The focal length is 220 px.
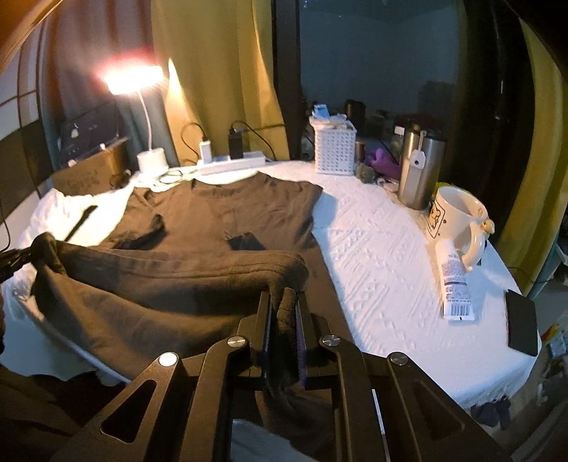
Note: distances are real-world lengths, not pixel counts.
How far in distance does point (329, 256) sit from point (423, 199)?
23.9 cm

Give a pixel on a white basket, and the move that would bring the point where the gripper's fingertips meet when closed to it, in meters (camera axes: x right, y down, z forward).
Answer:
(334, 149), offset (0.121, -0.256, 0.338)

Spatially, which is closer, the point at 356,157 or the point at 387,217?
the point at 387,217

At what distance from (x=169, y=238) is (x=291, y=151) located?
0.413 meters

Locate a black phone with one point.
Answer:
(521,322)

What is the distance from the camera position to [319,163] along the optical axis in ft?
1.637

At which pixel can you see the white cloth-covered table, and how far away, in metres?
[383,249], 0.297 metres

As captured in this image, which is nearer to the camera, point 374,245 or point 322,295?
point 322,295

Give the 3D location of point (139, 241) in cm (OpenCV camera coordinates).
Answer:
(-24.0, -0.3, 31.1)

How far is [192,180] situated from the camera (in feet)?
1.598

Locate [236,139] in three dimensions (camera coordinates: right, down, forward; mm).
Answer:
(-121, -274, 522)

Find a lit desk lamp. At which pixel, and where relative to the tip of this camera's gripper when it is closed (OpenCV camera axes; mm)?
[151, 160], offset (-407, -295, 426)

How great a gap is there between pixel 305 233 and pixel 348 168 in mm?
280

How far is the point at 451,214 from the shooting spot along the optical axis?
0.794ft

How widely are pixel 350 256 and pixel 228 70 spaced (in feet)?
1.807

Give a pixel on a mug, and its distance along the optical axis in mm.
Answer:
[454,220], 241 mm

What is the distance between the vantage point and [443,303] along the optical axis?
0.205 meters

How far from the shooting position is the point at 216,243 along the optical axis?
0.320 meters

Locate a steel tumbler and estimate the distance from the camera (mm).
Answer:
(419,171), 314 mm

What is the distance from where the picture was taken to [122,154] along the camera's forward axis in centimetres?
54.8

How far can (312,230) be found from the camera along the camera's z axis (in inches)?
13.31

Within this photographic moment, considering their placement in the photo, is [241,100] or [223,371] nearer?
[223,371]

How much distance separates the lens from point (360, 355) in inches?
2.62
